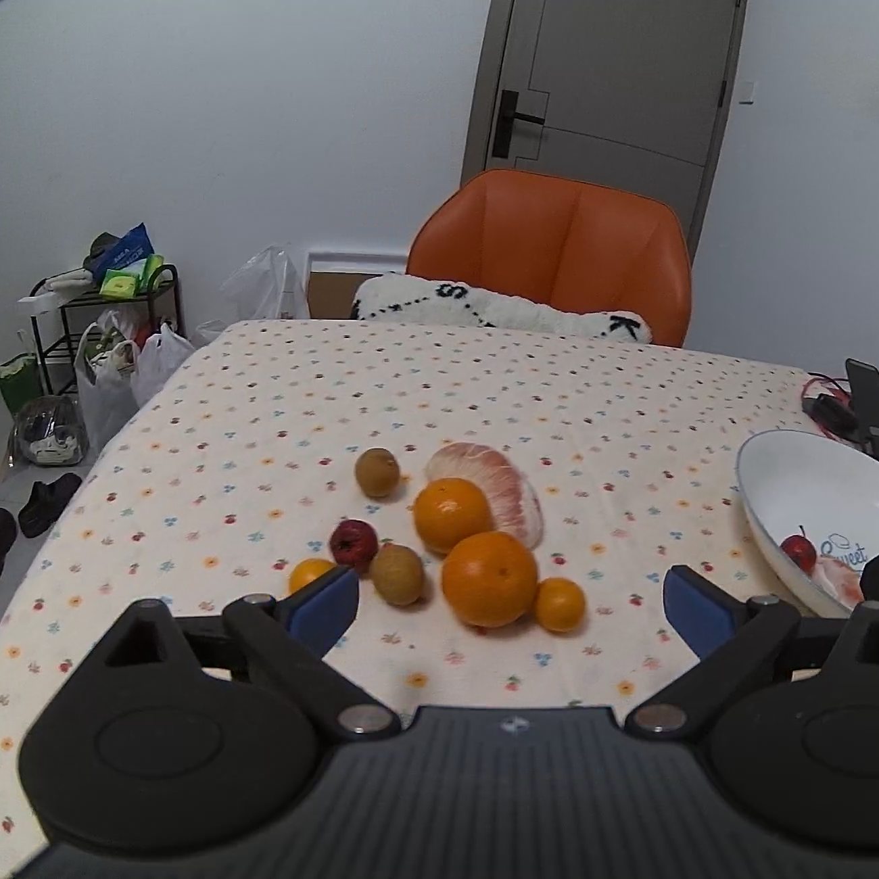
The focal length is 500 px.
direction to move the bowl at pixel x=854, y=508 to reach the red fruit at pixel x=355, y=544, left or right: left
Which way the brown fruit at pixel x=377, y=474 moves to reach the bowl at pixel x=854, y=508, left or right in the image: right.
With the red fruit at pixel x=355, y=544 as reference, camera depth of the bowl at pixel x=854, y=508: farther.
